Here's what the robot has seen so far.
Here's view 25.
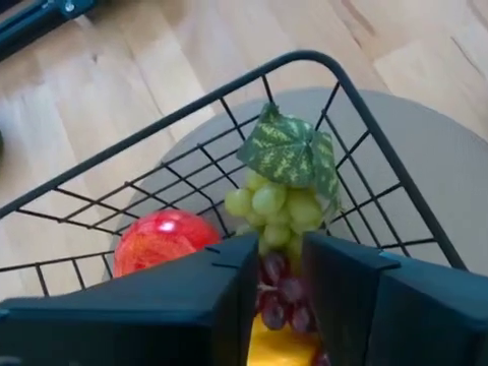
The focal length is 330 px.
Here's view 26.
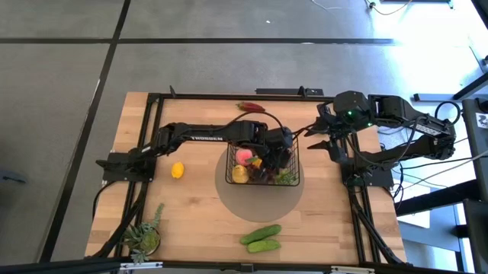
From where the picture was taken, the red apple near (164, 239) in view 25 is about 22 centimetres away.
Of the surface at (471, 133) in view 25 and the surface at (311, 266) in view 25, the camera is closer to the surface at (311, 266) in view 25.
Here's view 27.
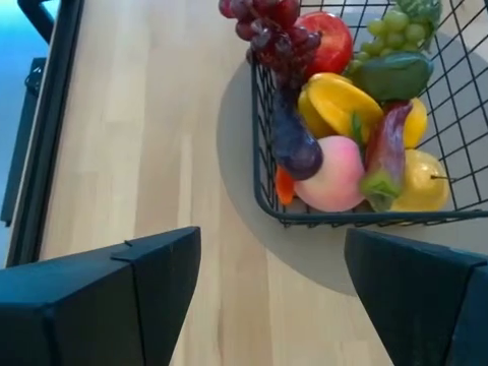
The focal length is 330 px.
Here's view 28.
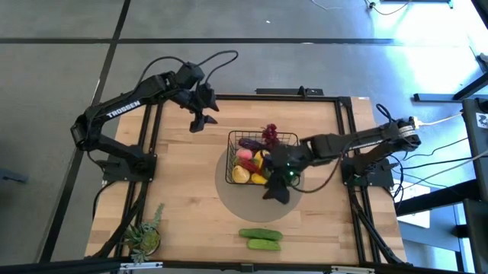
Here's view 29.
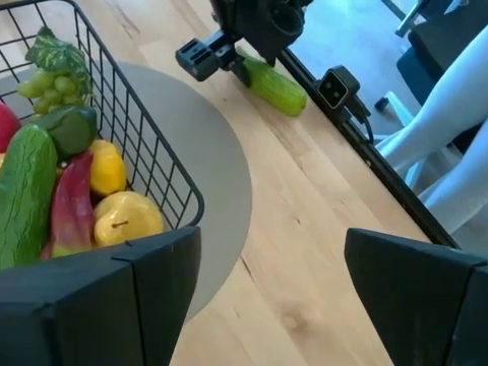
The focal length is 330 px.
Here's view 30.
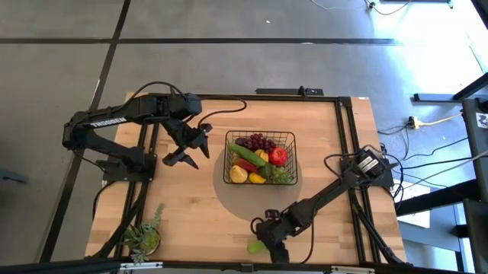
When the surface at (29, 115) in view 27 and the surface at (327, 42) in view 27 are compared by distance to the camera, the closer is the surface at (327, 42) in view 27.
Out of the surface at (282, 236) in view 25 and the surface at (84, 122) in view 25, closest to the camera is the surface at (282, 236) in view 25.
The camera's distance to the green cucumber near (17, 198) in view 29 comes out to 26 centimetres.
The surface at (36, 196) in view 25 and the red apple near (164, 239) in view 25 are 8 centimetres apart.
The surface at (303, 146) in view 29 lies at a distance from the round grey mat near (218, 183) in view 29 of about 14 centimetres.
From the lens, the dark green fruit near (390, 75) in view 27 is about 32 centimetres away.
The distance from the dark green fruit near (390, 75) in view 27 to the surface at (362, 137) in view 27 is 6 centimetres.
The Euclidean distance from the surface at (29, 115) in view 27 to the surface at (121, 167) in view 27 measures 64 centimetres.
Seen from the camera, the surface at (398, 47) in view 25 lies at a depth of 28 centimetres.
